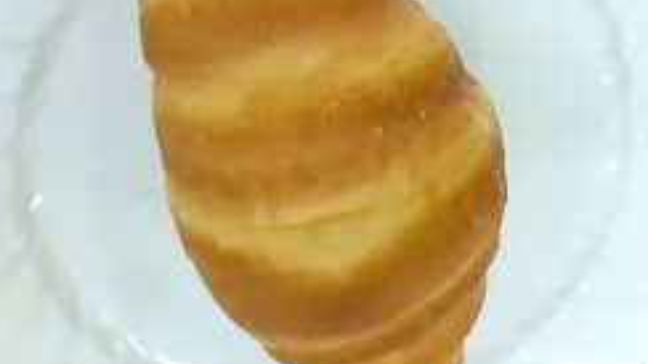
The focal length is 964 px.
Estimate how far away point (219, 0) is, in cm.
17.0
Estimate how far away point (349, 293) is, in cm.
18.5
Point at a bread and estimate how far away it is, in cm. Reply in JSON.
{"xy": [317, 150], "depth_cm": 17.4}
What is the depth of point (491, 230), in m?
0.202
